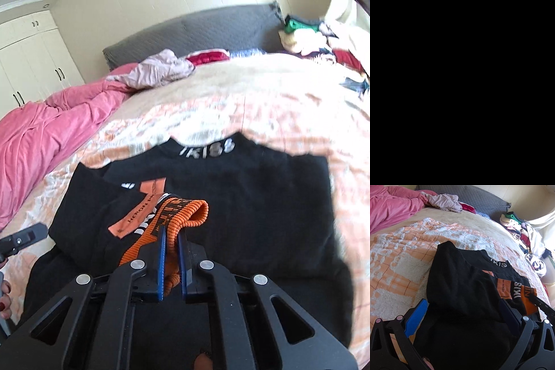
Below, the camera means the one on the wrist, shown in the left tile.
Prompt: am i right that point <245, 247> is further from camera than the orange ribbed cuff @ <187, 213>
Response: yes

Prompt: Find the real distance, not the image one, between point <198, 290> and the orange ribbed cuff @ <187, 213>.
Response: They're about 5.9 cm apart.

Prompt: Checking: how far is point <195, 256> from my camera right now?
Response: 8.2 cm from the camera.

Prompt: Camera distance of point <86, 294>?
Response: About 5.0 cm from the camera.

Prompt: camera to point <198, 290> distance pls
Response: Its depth is about 6.1 cm.

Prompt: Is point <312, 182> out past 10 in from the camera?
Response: no

